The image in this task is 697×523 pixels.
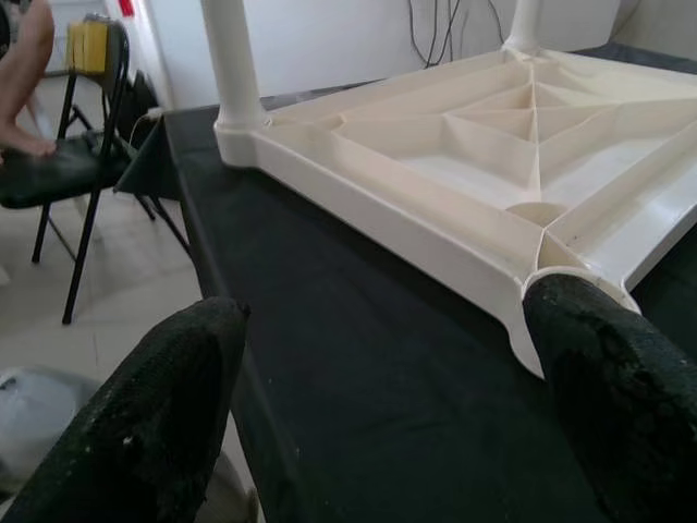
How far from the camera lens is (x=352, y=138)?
385 mm

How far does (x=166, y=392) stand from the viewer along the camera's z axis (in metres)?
0.068

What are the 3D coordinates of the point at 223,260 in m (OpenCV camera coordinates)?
(-0.079, 0.002, 0.295)

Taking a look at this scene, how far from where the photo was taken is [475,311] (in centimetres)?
24.3

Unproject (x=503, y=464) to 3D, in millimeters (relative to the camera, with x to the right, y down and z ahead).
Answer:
(64, 82, 173)

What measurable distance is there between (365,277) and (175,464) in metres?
0.209

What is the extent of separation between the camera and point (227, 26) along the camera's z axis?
1.253 feet

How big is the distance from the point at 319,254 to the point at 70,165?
988mm

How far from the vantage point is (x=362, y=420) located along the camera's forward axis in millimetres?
195

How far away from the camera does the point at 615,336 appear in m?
0.070

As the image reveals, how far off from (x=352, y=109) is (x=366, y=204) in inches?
6.77

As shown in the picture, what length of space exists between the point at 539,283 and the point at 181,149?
436mm

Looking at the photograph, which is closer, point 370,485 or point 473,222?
point 370,485

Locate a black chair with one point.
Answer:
(66, 141)

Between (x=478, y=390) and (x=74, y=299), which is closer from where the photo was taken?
(x=478, y=390)

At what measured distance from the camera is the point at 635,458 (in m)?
0.064

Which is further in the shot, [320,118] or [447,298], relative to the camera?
[320,118]

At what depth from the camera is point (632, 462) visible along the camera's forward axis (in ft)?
0.213
